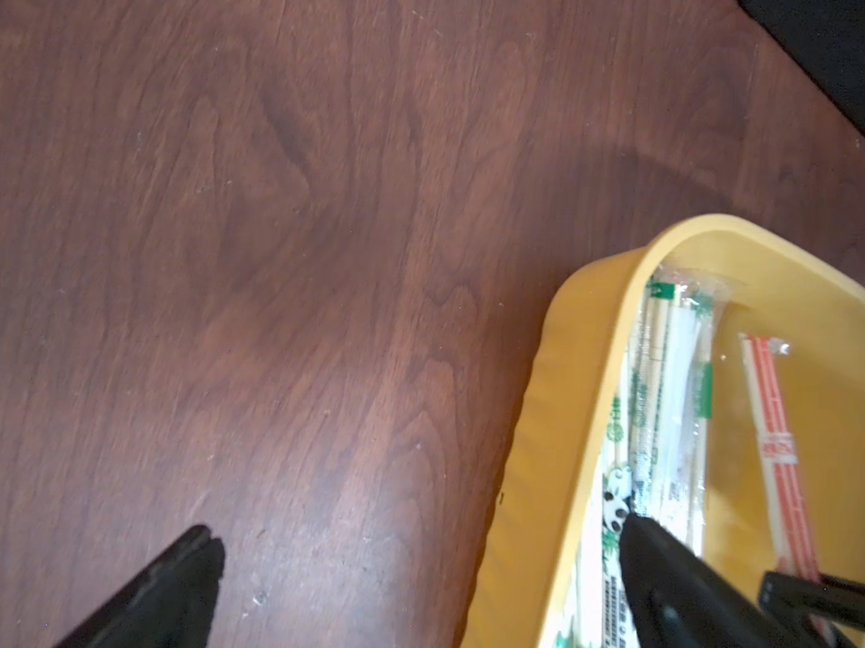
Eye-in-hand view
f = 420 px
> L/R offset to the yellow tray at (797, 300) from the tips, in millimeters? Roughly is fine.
right: 168mm
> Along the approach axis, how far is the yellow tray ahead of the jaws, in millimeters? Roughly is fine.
approx. 106mm
